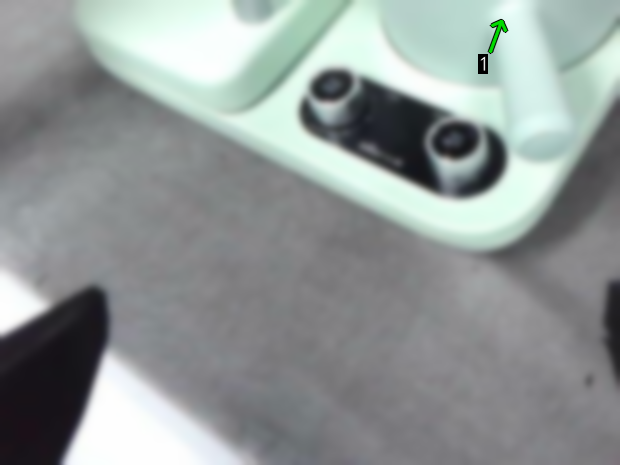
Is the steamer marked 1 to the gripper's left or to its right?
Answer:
Right
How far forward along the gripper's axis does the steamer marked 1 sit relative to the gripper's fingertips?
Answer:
26.0 centimetres
